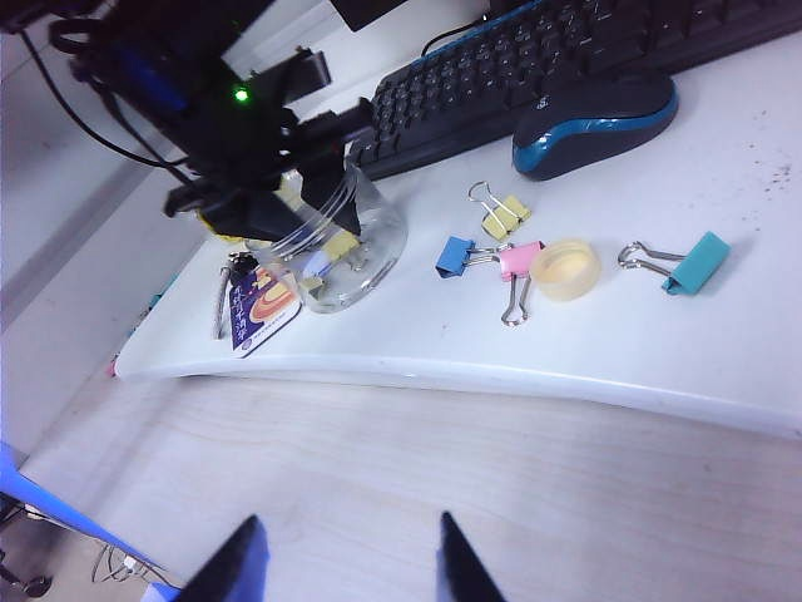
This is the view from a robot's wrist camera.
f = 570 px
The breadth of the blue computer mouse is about 4.7 cm.
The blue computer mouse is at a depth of 31.4 cm.
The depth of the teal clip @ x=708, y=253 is 23.3 cm.
